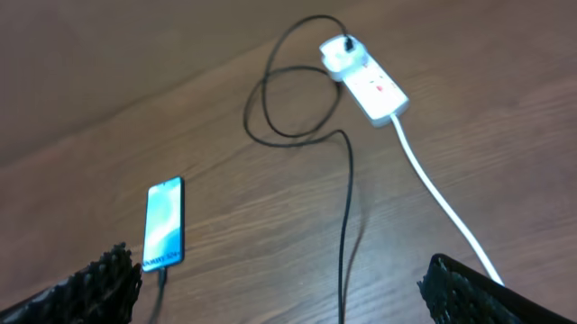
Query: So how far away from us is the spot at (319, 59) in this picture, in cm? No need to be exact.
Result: The spot at (319, 59) sits about 57cm away.
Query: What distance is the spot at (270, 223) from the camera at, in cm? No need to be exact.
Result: 44cm.
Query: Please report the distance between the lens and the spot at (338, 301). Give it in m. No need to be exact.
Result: 0.36m.
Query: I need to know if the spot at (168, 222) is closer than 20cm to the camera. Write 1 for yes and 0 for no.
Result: 0
